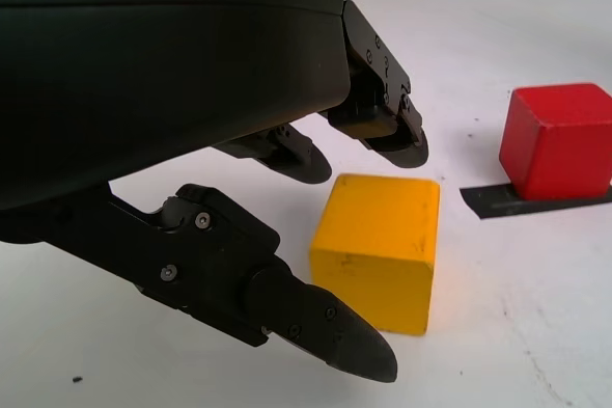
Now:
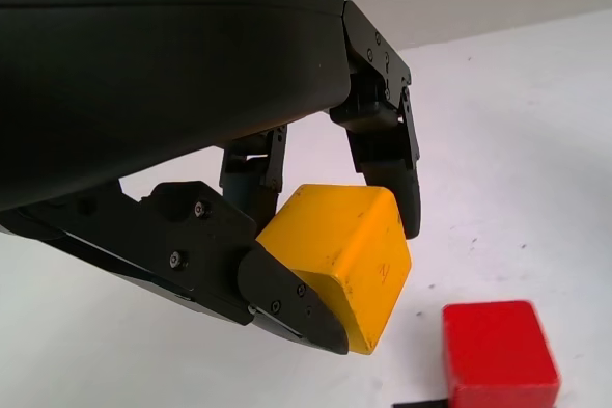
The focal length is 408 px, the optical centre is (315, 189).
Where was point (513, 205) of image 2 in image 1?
[540, 63]
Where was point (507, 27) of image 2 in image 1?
out of view
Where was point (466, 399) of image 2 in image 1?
[549, 146]
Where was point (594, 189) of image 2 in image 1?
[610, 51]
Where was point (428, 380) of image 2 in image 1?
[491, 173]
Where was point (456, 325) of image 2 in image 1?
[530, 98]
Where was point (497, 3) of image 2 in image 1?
out of view
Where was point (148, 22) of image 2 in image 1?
on the gripper
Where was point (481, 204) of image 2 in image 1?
[510, 62]
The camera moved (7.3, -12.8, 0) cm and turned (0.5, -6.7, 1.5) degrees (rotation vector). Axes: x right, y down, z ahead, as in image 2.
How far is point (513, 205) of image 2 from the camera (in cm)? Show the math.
In image 1: (540, 63)
Lens distortion: small
With the camera's turn undone = (540, 63) rotated by (-0.5, 6.7, -1.5) degrees = (602, 51)
Shift in y = 51 - 205 = -154 px
Pixels from centre = 51 - 189 = -138 px
Depth = (focal length * move down - pixels from centre * move ahead) / shift = (408 * (-12.8) - (-138) * 0) / (-154) = (-5222.4 - 0) / (-154) = -5222.4 / (-154) = 33.9 cm
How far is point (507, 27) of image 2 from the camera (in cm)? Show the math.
In image 1: out of view, so can't triangulate
Depth: about 57.2 cm
